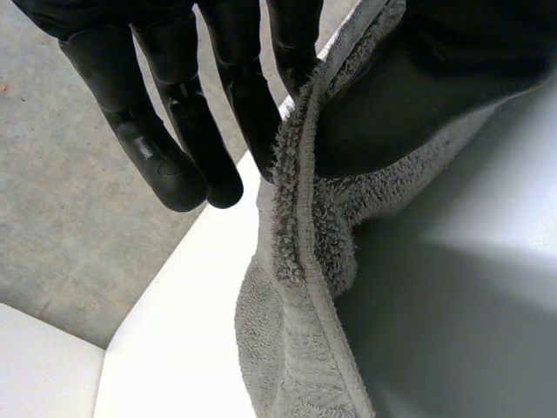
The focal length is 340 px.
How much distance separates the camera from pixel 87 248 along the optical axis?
661mm

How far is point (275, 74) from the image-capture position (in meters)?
0.76

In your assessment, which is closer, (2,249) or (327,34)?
(2,249)

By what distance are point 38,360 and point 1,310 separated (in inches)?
4.89

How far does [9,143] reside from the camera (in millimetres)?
595

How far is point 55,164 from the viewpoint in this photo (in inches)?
24.57

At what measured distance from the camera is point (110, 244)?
26.59 inches

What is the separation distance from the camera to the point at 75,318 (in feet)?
2.19

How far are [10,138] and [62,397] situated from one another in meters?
0.44

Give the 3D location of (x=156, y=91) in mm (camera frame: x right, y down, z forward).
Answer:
(-243, -238, 670)

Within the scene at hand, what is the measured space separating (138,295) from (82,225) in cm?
18.0

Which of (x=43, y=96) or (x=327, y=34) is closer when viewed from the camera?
(x=43, y=96)

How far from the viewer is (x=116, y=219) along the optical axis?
67.3 cm

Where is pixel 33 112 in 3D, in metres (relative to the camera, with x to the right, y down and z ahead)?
(-0.438, -0.177, 0.602)

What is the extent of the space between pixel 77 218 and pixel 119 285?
0.16 metres

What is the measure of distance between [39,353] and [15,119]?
0.41 meters

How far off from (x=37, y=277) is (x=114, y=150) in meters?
0.28

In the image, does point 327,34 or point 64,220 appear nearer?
point 64,220

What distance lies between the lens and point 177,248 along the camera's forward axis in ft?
2.31

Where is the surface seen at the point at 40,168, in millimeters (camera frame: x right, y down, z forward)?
(-435, -79, 616)

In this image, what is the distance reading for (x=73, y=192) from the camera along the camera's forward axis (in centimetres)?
64.0
